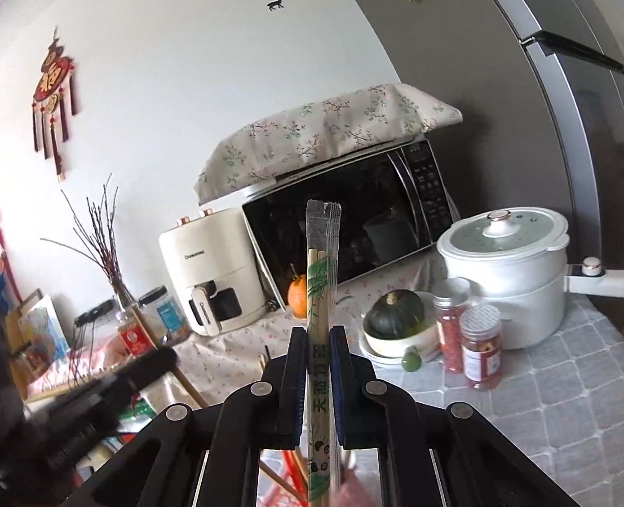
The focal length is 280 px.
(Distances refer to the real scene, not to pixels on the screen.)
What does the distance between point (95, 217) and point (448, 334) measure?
1.080m

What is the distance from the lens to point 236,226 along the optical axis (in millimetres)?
665

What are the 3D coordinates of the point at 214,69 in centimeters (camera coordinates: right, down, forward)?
(-34.6, -64.6, 77.1)

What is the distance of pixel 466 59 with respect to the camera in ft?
1.554

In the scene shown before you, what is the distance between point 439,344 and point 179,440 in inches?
16.88

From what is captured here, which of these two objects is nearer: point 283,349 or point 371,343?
point 371,343

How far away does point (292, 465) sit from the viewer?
22.0cm

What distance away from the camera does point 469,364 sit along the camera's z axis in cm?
30.9

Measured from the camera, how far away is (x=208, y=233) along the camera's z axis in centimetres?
61.3

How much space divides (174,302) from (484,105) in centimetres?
95.5

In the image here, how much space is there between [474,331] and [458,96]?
633 millimetres

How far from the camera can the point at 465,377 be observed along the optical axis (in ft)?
1.136

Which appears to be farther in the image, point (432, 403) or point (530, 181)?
point (530, 181)

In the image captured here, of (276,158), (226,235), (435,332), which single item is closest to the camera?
(435,332)

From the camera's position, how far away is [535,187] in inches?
18.20

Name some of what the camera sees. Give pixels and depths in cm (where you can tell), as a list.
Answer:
- clear printed wrapper (321, 272)
- white electric pot (511, 263): 29.1 cm
- grey quilted tablecloth (565, 398)
- dark squash (396, 308): 44.5 cm

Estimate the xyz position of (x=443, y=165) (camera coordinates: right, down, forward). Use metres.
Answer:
(0.442, -0.302, 0.829)

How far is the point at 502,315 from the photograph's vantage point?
0.321 meters
